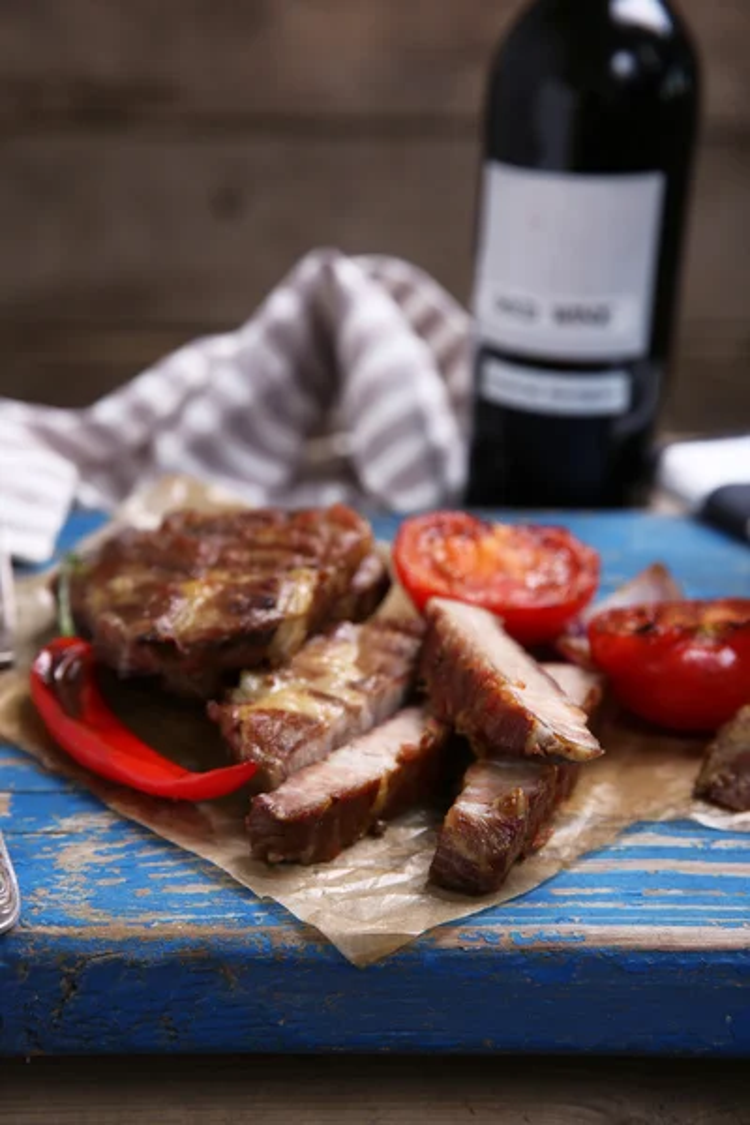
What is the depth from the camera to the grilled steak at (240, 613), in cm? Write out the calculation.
Opposite edges: (72, 578), (357, 573)
True span across the line of sight ~ 7.6 cm
Span in pixels = sqrt((357 - 72)**2 + (578 - 573)**2) = 285 px
Focal length ~ 2600 px
Distance from the camera = focal length * true span / span in pixels = 2600 * 7.6 / 285 = 69.3 cm
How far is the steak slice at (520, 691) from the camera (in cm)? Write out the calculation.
Opposite edges: (428, 601), (579, 763)
True span across the line of sight ~ 5.5 cm
Span in pixels = sqrt((579 - 428)**2 + (763 - 601)**2) = 221 px
Distance from the camera = focal length * true span / span in pixels = 2600 * 5.5 / 221 = 64.7 cm
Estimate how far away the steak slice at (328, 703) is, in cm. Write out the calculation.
Opposite edges: (228, 745), (420, 633)
True span across the line of sight ~ 5.7 cm
Span in pixels = sqrt((420 - 228)**2 + (745 - 633)**2) = 222 px
Distance from the camera = focal length * true span / span in pixels = 2600 * 5.7 / 222 = 66.8 cm
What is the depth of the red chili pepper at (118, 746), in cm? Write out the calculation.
Opposite edges: (38, 653), (234, 792)
True span across the line of sight ~ 6.2 cm
Span in pixels = sqrt((234 - 38)**2 + (792 - 653)**2) = 240 px
Distance from the camera = focal length * true span / span in pixels = 2600 * 6.2 / 240 = 67.2 cm
